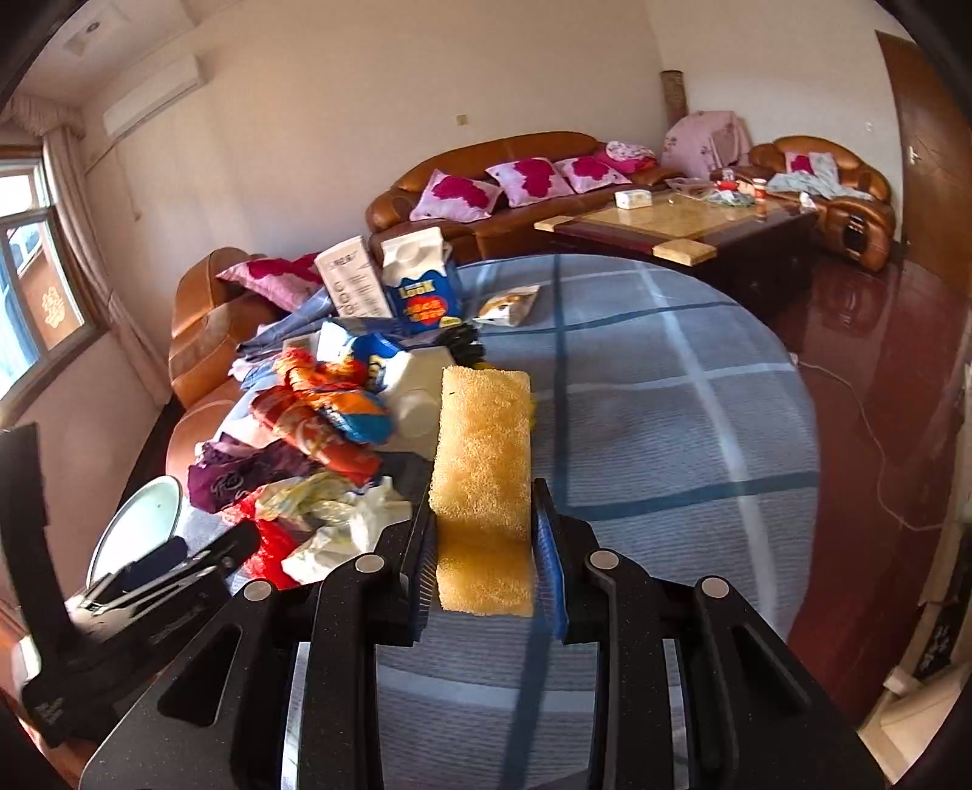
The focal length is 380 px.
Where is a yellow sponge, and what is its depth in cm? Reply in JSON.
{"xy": [483, 450], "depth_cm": 11.1}
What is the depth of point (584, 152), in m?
2.366
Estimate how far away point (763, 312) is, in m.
1.122
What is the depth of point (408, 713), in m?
0.117
